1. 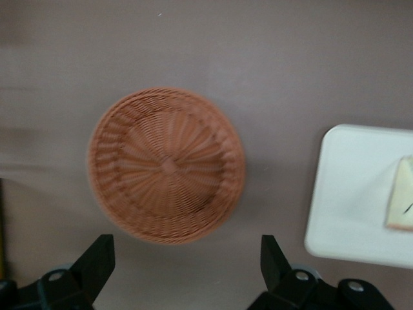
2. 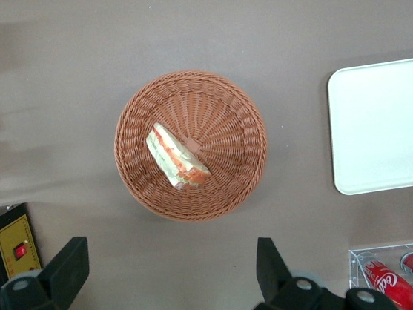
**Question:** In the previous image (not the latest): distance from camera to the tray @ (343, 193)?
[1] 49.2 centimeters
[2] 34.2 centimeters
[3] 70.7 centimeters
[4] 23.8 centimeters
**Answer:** 1

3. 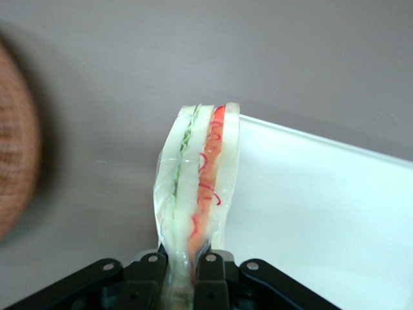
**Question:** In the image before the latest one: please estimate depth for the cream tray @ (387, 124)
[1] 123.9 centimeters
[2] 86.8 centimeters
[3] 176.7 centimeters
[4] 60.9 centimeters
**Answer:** 4

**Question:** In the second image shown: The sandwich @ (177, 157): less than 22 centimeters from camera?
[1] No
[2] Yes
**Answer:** 1

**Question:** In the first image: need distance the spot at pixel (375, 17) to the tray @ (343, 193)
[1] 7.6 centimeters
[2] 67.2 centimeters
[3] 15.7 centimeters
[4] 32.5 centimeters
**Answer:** 4

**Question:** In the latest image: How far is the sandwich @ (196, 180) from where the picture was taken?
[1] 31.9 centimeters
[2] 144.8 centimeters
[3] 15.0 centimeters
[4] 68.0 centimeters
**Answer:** 3

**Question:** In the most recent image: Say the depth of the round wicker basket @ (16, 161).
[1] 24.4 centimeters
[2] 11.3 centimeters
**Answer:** 1

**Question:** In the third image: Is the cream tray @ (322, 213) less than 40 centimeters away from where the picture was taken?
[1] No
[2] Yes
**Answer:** 2

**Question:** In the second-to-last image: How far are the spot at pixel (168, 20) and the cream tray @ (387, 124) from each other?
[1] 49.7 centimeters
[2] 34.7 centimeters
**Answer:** 1

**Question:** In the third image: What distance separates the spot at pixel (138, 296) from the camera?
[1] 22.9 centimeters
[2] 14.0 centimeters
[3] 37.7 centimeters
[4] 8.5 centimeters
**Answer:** 4

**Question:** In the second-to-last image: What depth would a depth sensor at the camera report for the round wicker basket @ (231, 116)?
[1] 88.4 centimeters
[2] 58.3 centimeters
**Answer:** 2

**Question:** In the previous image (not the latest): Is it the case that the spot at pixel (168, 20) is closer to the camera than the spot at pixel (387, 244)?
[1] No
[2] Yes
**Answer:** 2

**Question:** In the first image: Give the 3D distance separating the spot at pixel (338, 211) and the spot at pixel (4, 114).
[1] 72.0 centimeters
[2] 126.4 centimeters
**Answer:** 1

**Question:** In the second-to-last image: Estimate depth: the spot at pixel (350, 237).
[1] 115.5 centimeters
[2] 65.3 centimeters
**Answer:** 2

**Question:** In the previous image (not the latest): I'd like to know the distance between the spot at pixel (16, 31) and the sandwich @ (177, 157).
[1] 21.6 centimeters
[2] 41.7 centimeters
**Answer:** 2

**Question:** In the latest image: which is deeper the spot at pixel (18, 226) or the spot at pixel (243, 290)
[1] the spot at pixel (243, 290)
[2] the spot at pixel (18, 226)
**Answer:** 2

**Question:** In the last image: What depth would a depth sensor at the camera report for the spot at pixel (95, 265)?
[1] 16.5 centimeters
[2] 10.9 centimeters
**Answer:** 2

